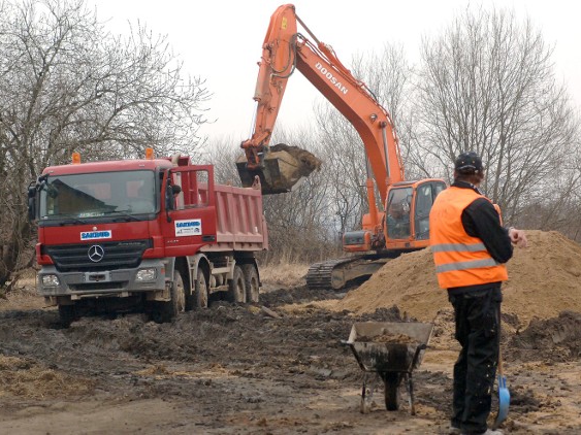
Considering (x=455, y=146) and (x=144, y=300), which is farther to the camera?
(x=455, y=146)

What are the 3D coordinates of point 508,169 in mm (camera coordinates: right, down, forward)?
(8824, -1945, 39724)

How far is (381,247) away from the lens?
2572 cm

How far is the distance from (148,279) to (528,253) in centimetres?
652

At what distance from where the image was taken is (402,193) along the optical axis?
79.1ft

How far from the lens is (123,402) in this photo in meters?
8.64

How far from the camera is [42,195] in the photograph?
16442 mm

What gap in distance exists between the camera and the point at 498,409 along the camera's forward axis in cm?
709

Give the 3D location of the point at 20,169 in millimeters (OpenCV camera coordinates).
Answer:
(-6240, -1108, 22460)

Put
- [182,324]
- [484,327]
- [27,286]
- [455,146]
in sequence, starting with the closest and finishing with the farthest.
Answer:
1. [484,327]
2. [182,324]
3. [27,286]
4. [455,146]

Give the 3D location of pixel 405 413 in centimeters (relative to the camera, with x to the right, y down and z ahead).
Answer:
(92, 158, 787)

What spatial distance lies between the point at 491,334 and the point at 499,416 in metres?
0.61

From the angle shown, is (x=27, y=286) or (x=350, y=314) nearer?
(x=350, y=314)

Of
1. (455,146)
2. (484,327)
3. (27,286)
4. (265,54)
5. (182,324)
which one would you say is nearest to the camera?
(484,327)

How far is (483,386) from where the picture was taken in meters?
6.83

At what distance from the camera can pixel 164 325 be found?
15.3 metres

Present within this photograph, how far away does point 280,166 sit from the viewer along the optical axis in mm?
21358

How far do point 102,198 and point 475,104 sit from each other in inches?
1060

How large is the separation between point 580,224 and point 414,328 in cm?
3711

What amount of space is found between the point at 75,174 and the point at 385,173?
10.5 metres

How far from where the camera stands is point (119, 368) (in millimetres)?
11067

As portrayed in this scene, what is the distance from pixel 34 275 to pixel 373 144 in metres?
10.3

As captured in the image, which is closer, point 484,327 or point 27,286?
point 484,327
